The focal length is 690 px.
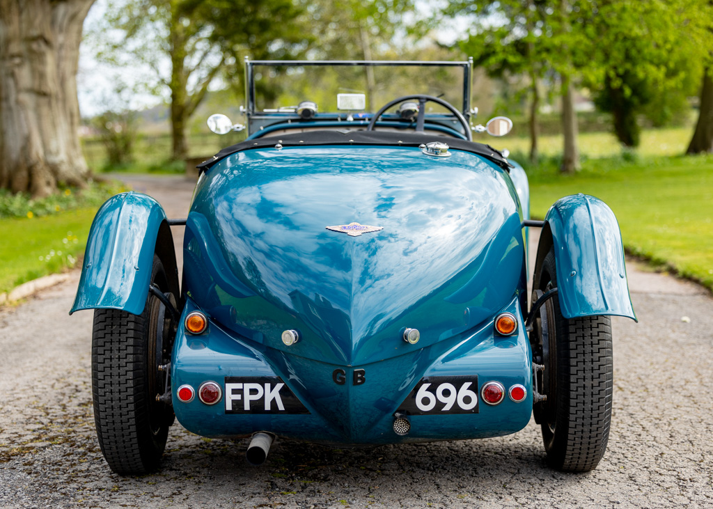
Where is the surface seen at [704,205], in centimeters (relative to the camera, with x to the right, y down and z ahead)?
(620, -88, 1233)

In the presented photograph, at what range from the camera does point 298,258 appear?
102 inches

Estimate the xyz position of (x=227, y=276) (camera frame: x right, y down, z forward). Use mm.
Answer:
(-509, 85, 2734)

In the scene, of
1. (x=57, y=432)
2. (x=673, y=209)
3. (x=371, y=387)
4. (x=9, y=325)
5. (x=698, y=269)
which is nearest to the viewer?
(x=371, y=387)

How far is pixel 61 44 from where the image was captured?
507 inches

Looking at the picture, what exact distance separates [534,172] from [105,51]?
19081 mm

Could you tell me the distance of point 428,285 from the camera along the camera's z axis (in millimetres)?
2582

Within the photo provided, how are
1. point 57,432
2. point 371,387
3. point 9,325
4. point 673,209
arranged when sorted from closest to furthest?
point 371,387 → point 57,432 → point 9,325 → point 673,209

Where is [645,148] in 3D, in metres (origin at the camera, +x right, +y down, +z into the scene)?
(11.77, -4.32, 28.27)

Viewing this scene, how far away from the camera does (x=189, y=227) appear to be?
2.99 m

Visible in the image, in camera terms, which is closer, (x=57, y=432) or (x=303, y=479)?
(x=303, y=479)

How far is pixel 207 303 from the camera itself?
9.20 feet

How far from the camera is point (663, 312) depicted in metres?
5.70

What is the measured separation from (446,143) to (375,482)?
1.64 m

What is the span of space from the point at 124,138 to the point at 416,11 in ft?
52.0

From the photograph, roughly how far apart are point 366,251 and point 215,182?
923mm

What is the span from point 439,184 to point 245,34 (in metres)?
24.5

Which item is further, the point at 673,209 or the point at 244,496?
the point at 673,209

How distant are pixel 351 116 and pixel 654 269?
13.6 feet

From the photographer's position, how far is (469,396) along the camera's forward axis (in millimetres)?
2514

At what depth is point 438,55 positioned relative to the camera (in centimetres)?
3475

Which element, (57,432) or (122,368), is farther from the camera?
(57,432)

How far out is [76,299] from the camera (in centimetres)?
272
